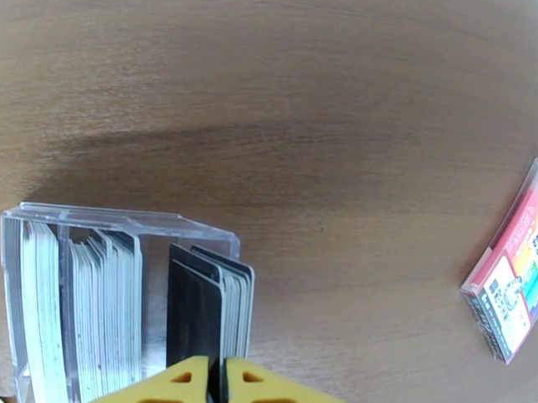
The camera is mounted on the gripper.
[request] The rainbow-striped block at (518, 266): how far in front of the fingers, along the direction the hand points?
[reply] Roughly 0.068 m.
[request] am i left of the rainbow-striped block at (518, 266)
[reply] Yes.
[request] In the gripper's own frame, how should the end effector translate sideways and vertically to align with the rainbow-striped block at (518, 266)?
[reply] 0.199 m to the right, then 0.044 m down.
